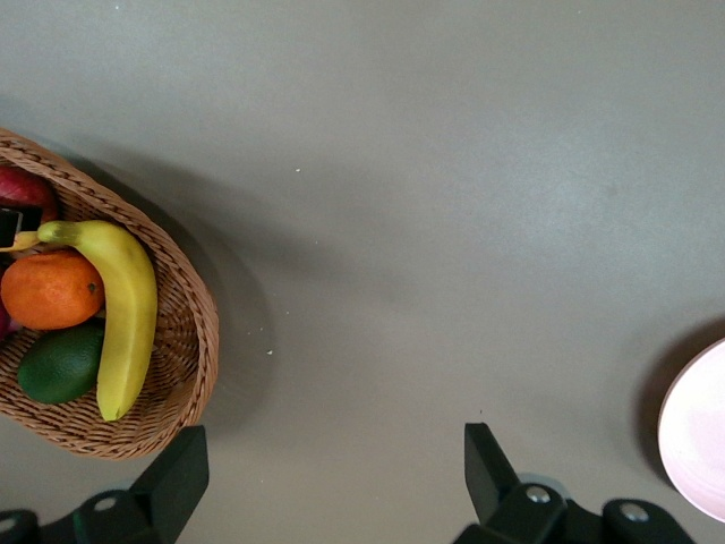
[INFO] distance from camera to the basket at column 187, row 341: 42.7 centimeters
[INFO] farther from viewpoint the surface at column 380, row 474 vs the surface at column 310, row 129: the surface at column 380, row 474
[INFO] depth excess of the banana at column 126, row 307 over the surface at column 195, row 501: 24.9 centimeters
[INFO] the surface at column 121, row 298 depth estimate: 38.3 centimeters
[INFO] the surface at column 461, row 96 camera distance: 36.7 centimeters
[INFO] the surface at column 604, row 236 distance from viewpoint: 37.8 centimeters
